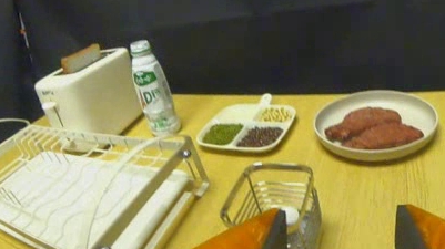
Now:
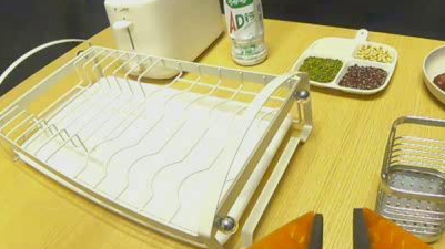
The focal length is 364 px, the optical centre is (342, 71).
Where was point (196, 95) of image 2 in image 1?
[106, 162]
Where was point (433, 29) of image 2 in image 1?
[338, 84]
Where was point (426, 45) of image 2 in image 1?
[325, 101]
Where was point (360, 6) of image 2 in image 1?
[270, 72]
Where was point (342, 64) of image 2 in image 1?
[242, 128]
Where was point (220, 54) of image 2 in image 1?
[142, 129]
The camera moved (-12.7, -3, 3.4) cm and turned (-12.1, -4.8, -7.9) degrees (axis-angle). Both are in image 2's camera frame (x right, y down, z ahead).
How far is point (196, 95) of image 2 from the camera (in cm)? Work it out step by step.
Same point in image 1: (106, 162)
Lens distortion: too large to triangulate
Depth by eye ≈ 51.8 cm
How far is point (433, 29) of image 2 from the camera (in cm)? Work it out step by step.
Same point in image 1: (338, 84)
Lens distortion: too large to triangulate
Depth by eye ≈ 79.0 cm
